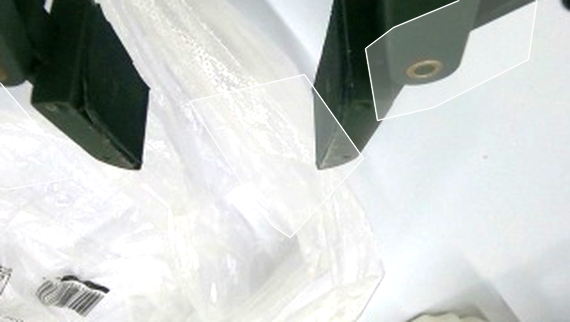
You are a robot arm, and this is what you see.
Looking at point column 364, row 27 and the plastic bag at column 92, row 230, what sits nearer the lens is point column 364, row 27.
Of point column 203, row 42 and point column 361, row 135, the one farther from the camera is point column 203, row 42.
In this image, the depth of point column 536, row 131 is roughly 22.9 cm.
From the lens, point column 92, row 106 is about 7.4 cm away.
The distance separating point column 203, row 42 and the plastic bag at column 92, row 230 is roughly 11.4 cm.
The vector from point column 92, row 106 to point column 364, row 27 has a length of 5.5 cm.
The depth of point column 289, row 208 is 21.2 cm.
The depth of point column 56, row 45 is 7.1 cm.
